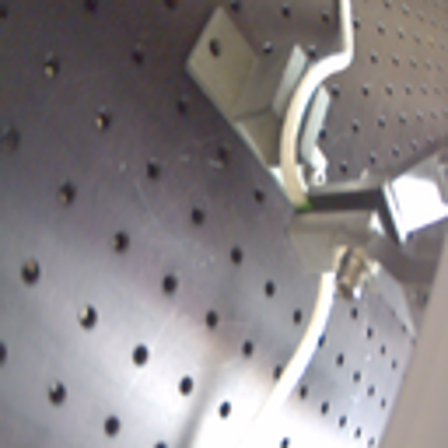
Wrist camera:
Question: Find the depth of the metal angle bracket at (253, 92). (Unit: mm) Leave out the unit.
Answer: 149

